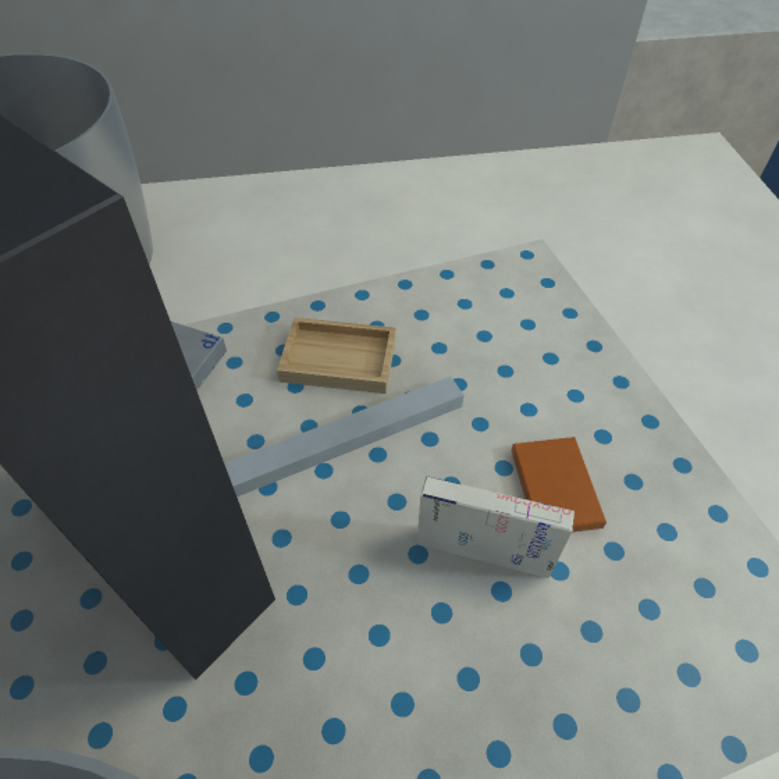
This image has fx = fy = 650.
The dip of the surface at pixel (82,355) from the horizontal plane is 90°.
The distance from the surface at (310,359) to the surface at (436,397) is 89 mm.
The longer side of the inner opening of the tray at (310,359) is 62 mm.
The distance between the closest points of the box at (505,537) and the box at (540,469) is 11 mm.
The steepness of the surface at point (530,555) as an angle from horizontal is 90°.
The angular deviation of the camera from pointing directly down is 38°.
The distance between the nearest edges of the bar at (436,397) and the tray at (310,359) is 13 mm.
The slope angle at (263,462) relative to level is 0°.
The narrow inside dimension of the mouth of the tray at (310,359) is 40 mm.
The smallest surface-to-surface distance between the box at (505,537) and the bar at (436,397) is 62 mm.
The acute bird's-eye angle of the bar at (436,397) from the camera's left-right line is 26°.
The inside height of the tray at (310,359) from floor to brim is 8 mm.
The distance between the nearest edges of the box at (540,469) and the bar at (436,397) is 42 mm.
